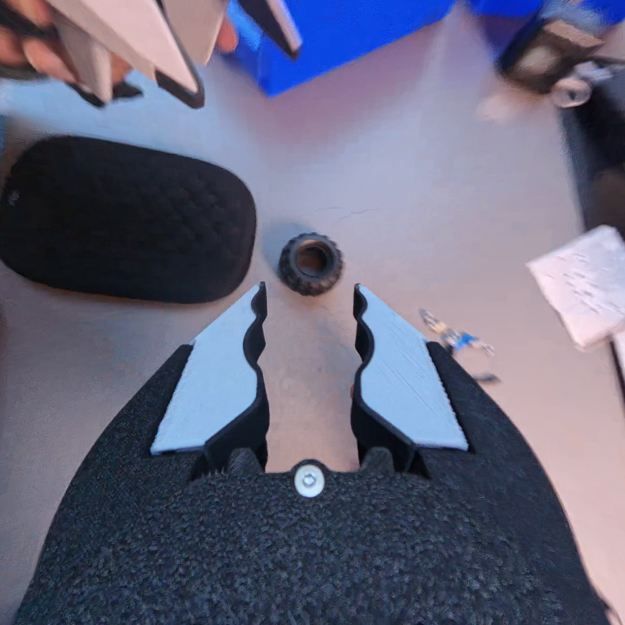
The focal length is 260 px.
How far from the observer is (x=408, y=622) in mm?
37

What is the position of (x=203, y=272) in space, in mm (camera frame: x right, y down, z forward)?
(-87, -31, 208)

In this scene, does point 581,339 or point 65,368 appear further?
point 581,339

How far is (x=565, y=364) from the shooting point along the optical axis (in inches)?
10.74

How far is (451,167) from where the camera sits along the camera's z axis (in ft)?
0.956

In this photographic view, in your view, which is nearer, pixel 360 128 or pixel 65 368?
pixel 65 368

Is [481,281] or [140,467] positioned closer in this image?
[140,467]

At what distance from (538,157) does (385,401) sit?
16.13 inches

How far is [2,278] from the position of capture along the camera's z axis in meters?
0.199

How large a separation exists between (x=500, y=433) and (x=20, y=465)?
0.936 ft

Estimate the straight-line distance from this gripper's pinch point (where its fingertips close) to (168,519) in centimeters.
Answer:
12.1

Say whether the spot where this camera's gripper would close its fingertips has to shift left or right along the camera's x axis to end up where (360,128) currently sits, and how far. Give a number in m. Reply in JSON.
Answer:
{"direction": "right", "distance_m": 0.051}

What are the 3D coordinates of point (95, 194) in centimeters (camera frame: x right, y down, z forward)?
(-16.8, -9.1, 20.3)

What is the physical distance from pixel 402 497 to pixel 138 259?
0.226 m

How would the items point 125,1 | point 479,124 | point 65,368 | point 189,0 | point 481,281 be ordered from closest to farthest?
point 125,1 → point 189,0 → point 65,368 → point 481,281 → point 479,124

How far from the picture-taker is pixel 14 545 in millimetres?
173

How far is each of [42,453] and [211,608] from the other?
0.237 metres

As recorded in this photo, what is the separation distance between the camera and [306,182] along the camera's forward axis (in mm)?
258

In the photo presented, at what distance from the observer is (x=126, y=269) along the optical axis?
0.198 meters

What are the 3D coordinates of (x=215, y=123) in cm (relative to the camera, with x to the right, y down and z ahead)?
(-9.3, -18.1, 25.1)

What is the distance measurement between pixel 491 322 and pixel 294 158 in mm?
257

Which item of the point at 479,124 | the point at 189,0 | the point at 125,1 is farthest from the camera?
the point at 479,124

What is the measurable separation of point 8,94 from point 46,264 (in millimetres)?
166

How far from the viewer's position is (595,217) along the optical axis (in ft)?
1.035

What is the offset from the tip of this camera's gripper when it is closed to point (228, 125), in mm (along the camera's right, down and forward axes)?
(-81, -166, 100)

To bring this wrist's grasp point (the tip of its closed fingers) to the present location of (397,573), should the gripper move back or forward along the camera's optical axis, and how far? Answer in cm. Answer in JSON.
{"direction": "back", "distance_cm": 11.2}

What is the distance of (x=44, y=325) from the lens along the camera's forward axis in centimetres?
19.9
